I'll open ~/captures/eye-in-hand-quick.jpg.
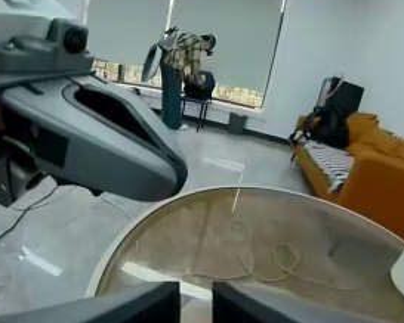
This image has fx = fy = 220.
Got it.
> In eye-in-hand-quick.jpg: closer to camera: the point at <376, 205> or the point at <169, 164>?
the point at <169, 164>
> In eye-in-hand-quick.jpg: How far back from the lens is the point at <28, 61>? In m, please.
about 0.10 meters
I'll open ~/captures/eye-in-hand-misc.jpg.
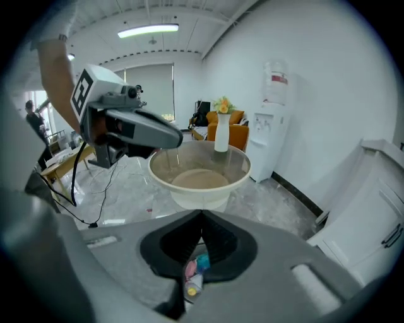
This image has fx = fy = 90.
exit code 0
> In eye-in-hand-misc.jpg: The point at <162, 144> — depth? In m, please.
about 0.11 meters
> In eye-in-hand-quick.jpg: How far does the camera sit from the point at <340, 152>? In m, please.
about 1.70 meters
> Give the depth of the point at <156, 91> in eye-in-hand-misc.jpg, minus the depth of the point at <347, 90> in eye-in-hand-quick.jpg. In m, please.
0.39 meters
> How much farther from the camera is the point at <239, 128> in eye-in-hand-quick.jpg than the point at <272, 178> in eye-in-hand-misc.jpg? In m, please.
2.59 meters
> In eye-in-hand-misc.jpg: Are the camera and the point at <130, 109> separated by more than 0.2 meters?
no
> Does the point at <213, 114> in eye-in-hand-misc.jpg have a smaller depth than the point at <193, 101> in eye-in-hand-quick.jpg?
yes
